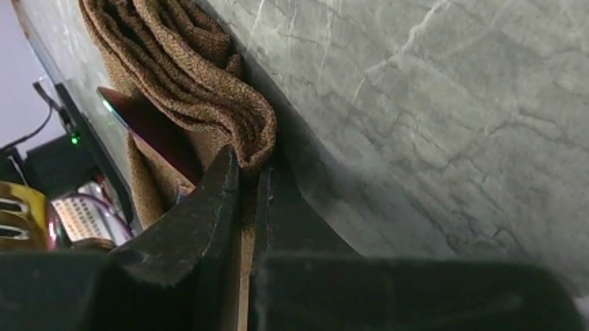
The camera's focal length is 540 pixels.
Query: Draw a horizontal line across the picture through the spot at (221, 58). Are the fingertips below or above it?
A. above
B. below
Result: B
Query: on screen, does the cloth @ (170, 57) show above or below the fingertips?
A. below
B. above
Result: B
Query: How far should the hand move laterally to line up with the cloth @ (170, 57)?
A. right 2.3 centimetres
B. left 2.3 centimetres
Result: B
